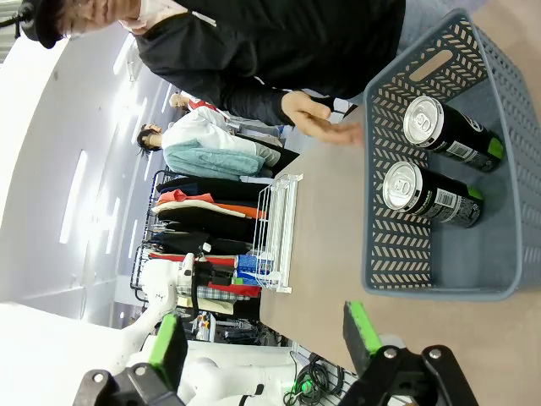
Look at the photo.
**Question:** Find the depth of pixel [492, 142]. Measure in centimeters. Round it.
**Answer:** 31 cm from the camera.

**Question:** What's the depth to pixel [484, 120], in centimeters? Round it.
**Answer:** That's 36 cm.

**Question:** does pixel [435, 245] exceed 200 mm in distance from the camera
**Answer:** yes

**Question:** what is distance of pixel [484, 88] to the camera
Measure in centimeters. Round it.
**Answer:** It's roughly 36 cm from the lens.

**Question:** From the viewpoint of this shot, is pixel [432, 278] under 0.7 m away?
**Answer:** yes

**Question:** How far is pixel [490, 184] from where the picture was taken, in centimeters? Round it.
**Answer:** About 36 cm.

